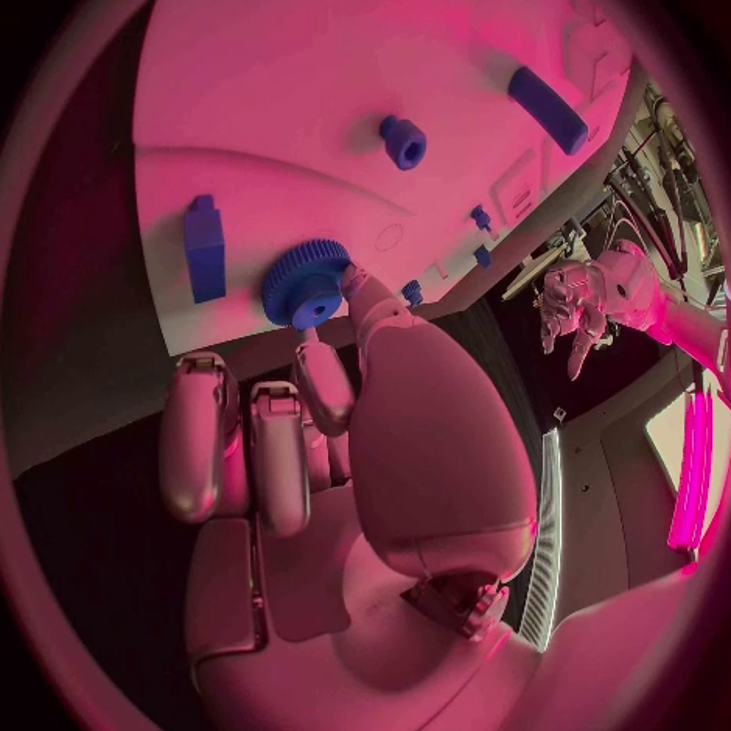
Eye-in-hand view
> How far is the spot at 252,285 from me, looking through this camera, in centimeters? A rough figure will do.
approximately 11 cm
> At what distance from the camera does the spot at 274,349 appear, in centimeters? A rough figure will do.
approximately 20 cm
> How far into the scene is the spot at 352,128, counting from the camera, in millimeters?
approximately 52 mm
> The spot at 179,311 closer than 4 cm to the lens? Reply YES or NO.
NO
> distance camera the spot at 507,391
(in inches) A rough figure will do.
approximately 69 in
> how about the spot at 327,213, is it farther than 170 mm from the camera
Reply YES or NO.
NO
